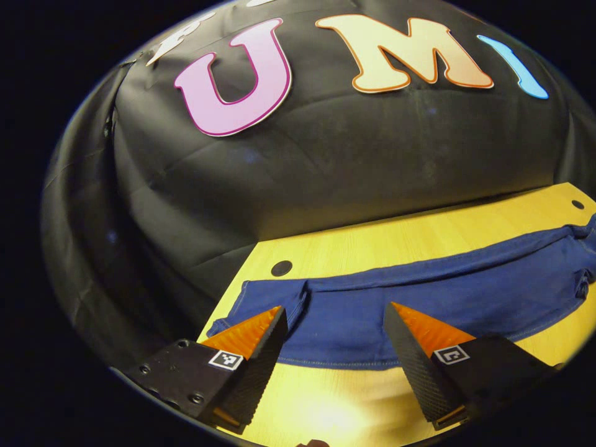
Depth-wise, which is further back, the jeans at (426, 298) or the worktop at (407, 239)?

the worktop

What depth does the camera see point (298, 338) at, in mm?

roughly 256 mm

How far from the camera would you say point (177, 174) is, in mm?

roughly 475 mm

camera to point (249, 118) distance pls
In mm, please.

roughly 343 mm

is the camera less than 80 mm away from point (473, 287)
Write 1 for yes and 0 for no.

0

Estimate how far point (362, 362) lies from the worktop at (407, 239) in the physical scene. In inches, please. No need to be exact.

roughly 11 in

